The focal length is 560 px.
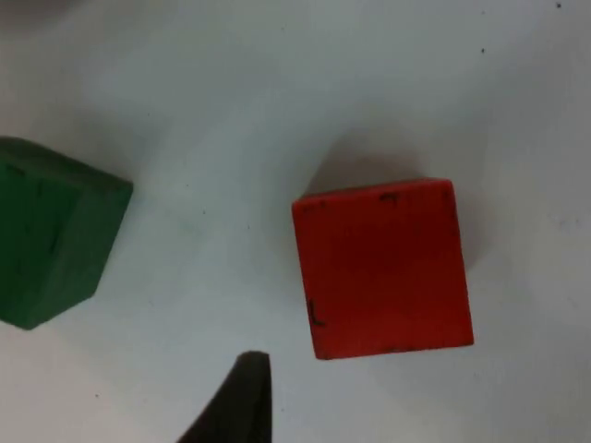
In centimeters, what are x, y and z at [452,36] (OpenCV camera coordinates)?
(5.8, -7.4, 20.8)

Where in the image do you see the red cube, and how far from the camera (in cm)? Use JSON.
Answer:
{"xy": [384, 268], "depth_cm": 17.1}

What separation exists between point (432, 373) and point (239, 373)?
138 mm

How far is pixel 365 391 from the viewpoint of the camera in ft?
0.741

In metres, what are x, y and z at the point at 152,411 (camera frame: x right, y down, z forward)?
(-0.058, 0.072, 0.234)

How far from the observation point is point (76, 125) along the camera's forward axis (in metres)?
0.222

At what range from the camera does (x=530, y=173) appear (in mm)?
211

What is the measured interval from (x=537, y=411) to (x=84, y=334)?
7.21 inches

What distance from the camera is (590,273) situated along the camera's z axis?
0.214 metres

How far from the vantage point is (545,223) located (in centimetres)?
21.3

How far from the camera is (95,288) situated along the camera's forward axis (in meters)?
0.228

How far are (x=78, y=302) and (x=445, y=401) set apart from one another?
5.82 inches

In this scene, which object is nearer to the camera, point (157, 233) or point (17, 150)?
point (17, 150)

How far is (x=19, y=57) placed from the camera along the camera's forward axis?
0.725 feet

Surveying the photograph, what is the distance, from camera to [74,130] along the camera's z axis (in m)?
0.223

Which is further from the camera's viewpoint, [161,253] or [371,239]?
[161,253]

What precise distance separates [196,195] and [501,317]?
5.04 inches
